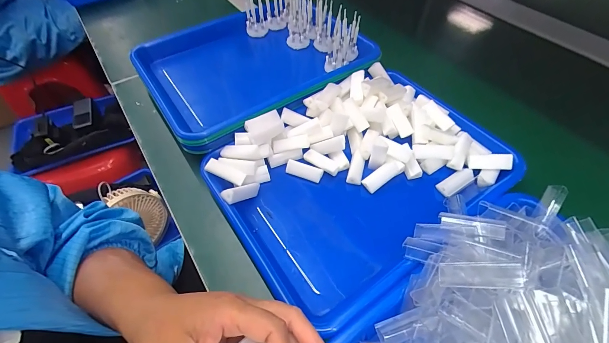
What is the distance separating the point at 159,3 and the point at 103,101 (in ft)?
1.337

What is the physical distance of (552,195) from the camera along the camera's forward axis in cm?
30.3

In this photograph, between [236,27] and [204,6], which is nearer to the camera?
[236,27]

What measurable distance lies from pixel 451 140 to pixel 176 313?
35.3 centimetres

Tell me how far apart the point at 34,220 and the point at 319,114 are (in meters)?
0.321

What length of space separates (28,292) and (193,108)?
1.304 ft

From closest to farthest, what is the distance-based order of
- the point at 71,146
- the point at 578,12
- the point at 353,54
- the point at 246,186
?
the point at 246,186
the point at 353,54
the point at 71,146
the point at 578,12

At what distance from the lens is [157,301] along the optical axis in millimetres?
220

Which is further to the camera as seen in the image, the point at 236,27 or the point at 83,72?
the point at 83,72

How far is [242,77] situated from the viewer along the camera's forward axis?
1.819 ft

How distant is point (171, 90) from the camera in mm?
499

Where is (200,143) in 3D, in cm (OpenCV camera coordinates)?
(-12.9, -3.4, 36.0)

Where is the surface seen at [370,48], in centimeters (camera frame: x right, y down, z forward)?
(10.5, -19.6, 46.5)

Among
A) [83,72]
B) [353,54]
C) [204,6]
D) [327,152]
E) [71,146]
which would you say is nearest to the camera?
[327,152]

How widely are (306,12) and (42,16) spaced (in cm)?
87.8

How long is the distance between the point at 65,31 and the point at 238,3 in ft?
2.168

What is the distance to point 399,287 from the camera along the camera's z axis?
27.2cm

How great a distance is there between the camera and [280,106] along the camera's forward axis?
391mm

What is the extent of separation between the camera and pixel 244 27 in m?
0.505

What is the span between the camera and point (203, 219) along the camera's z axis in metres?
0.822

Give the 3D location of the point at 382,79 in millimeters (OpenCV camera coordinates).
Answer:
(109, -128, 408)

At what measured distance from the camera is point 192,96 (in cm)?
53.3

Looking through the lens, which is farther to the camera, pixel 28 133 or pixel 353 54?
pixel 28 133
